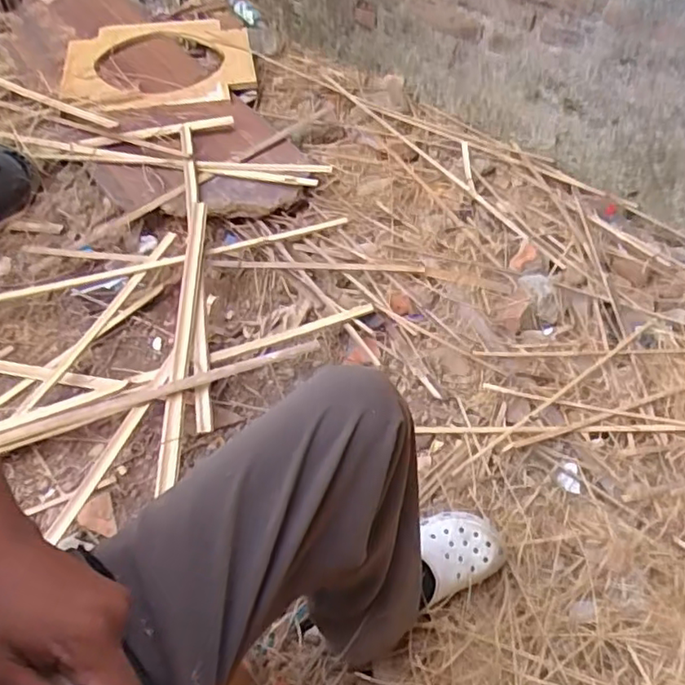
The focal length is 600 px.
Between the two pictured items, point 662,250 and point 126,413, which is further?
point 662,250

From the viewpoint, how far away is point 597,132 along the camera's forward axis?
1363 mm

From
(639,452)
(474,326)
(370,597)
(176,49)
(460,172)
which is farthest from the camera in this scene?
(176,49)

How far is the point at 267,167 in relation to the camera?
131.7 cm

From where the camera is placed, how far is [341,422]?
52.8 cm

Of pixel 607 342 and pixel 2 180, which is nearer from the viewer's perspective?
pixel 607 342

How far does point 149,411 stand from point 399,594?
21.43 inches

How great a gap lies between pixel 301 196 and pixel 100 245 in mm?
446

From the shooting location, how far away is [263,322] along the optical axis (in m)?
1.185

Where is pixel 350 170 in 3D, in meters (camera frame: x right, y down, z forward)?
(0.018, -0.409, 1.412)

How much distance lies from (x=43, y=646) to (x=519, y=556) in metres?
0.752

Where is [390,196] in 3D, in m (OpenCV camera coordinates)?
(0.110, -0.338, 1.376)

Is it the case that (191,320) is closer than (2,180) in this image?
Yes

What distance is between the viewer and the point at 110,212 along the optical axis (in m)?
1.319

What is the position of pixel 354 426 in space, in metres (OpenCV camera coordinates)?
(0.010, 0.074, 0.528)

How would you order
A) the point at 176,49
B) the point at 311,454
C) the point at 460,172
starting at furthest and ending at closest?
the point at 176,49 > the point at 460,172 > the point at 311,454

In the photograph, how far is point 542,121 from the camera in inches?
56.52

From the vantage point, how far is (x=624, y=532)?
37.06 inches

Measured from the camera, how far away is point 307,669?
80.9cm

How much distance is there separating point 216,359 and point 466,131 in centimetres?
95.1

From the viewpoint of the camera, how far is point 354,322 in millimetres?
1131

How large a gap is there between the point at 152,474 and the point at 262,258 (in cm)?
49.5

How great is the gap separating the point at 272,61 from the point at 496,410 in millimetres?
1179
